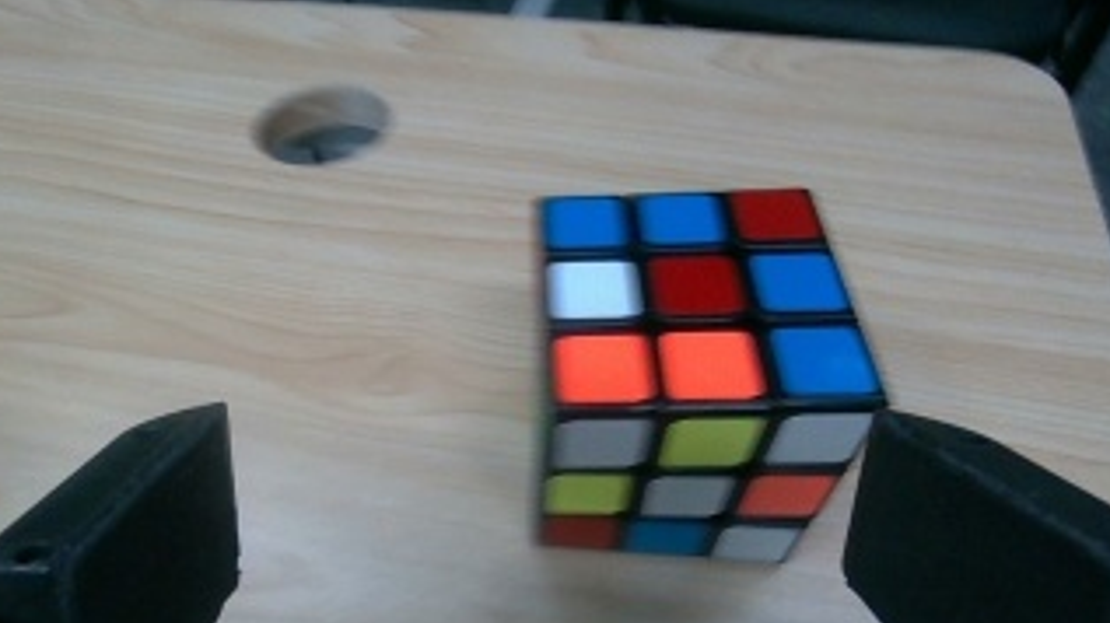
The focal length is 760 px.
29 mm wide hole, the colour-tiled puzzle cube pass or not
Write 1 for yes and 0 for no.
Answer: 0
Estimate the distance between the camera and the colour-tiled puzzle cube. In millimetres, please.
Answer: 131 mm
